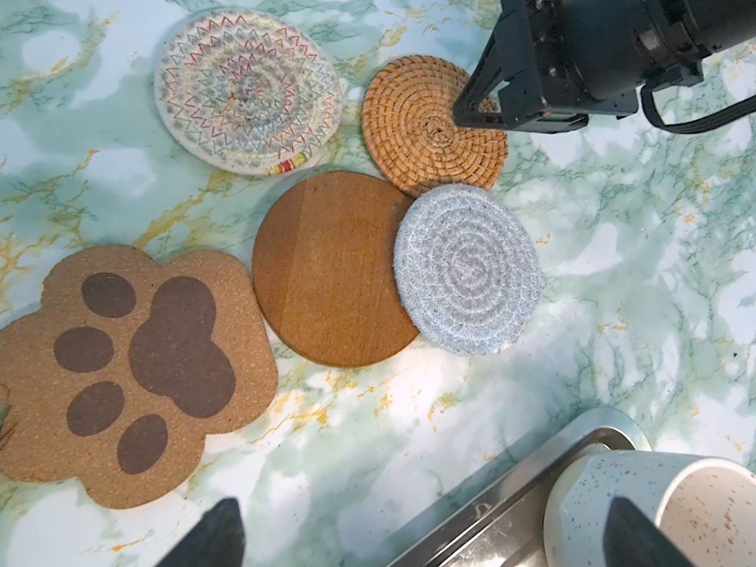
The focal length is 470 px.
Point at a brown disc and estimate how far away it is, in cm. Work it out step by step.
Pixel: (325, 286)
Edges: (328, 172), (338, 366)
Span in the image = √((338 − 328)² + (366 − 172)²) = 194 px
Actual span ≈ 10.9 cm
Distance = focal length × actual span ÷ span in the image = 470 × 10.9 ÷ 194 = 26.4 cm
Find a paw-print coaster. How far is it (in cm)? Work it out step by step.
Pixel: (140, 364)
Edges: (100, 247), (154, 499)
Span in the image = √((154 − 100)² + (499 − 247)²) = 258 px
Actual span ≈ 11.8 cm
Distance = focal length × actual span ÷ span in the image = 470 × 11.8 ÷ 258 = 21.5 cm
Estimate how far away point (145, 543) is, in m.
0.22
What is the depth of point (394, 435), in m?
0.27
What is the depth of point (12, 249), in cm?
22.8
